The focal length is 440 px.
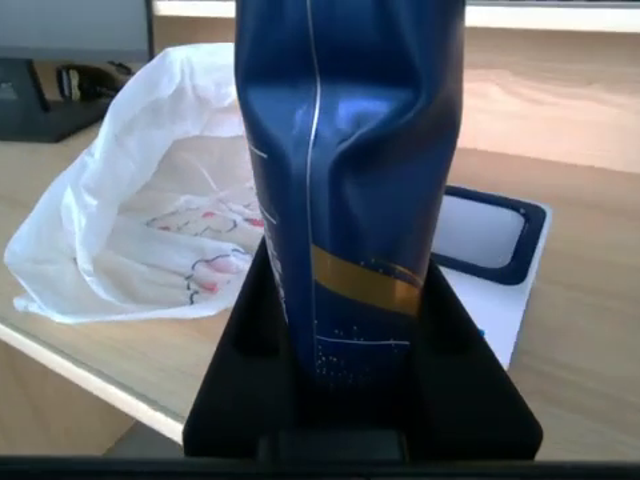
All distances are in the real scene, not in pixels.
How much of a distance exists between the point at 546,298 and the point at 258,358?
0.313 m

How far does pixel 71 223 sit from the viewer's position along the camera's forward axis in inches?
13.32

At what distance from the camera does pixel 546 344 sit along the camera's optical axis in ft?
0.960

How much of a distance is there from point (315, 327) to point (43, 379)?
3.671ft

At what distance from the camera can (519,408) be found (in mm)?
70

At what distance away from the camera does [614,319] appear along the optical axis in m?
0.312

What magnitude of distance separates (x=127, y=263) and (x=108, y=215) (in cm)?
4.6

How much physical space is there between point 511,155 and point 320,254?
0.573 meters

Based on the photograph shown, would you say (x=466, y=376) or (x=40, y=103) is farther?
(x=40, y=103)

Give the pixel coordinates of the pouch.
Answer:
[346,134]

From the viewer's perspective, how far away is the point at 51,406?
39.29 inches

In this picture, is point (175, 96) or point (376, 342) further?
point (175, 96)

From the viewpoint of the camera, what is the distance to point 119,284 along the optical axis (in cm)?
31.6

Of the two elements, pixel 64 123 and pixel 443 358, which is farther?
pixel 64 123

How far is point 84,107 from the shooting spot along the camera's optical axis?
72.6 cm

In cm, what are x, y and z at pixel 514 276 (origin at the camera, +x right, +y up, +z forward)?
(10.9, -2.1, 25.4)

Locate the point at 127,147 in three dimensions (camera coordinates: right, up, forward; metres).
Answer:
(-0.185, 0.089, 0.418)

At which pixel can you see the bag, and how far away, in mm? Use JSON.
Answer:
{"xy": [147, 228], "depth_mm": 401}

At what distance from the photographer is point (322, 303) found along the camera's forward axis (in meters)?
0.069
